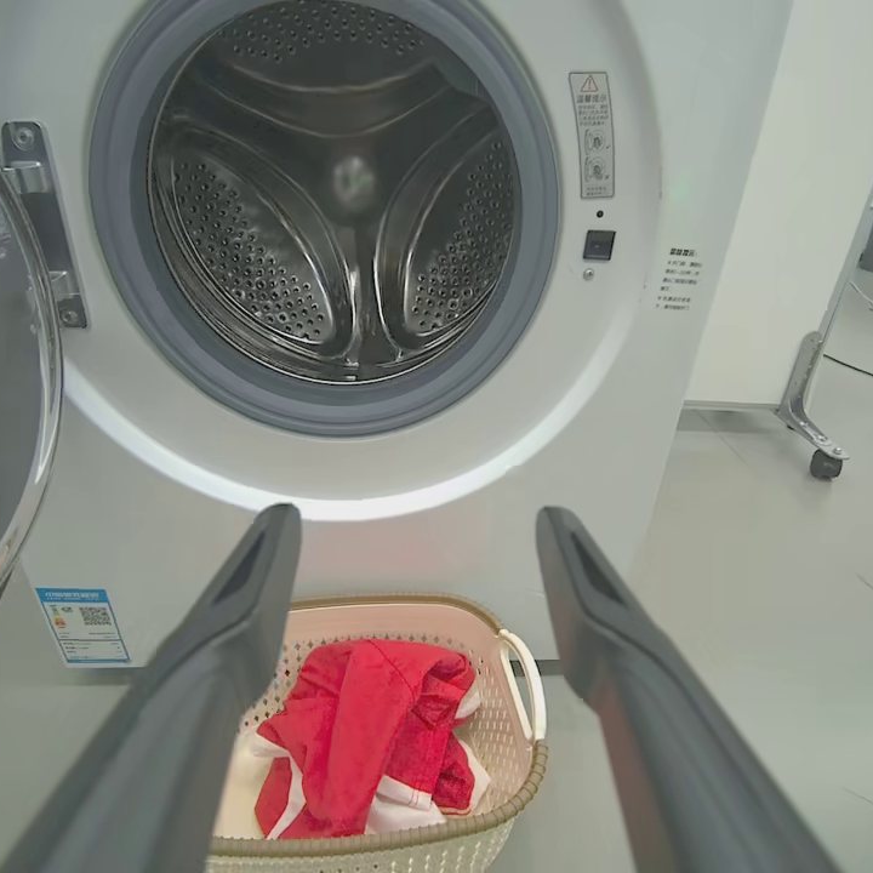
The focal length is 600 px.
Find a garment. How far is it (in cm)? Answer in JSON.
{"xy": [376, 768], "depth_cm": 47.7}
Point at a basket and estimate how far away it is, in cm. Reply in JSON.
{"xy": [435, 620], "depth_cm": 58.2}
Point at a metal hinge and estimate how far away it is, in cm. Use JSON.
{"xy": [26, 155], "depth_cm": 38.7}
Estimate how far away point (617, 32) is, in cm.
37.2
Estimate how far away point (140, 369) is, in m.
0.475
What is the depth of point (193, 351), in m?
0.472
